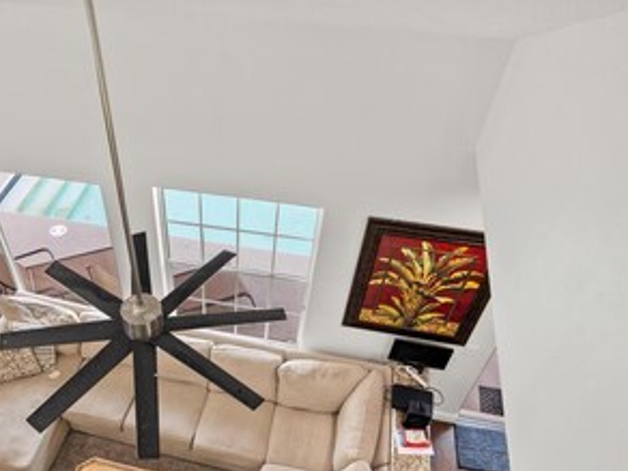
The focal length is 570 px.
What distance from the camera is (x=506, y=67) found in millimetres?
3163

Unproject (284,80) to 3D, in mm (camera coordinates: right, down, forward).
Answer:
(-201, -834, 3344)

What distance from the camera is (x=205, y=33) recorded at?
10.4ft

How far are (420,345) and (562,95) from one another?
2661 millimetres

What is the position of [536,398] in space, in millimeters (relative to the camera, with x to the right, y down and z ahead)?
(697, 545, 1968)

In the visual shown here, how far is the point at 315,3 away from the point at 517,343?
55.0 inches

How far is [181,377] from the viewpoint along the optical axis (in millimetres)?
4492

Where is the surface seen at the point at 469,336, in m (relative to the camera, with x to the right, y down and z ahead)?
(1.10, 0.78, 4.47)

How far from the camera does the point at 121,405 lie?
427cm

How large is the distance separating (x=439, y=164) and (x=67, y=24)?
88.4 inches

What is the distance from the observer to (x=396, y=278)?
4202 millimetres

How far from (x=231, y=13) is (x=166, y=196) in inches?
63.0

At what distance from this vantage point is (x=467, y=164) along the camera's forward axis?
359 cm

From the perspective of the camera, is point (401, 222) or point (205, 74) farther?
point (401, 222)

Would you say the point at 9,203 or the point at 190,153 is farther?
the point at 9,203

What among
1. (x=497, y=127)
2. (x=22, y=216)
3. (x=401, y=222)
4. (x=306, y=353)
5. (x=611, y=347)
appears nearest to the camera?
(x=611, y=347)

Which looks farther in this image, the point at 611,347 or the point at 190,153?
the point at 190,153

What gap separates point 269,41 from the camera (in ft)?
10.5

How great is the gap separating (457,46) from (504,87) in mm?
307

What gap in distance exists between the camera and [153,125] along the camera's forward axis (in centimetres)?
353

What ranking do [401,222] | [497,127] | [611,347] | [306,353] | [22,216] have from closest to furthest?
1. [611,347]
2. [497,127]
3. [401,222]
4. [306,353]
5. [22,216]

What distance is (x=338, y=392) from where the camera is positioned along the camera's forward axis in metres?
4.45

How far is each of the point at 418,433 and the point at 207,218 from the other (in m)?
2.22
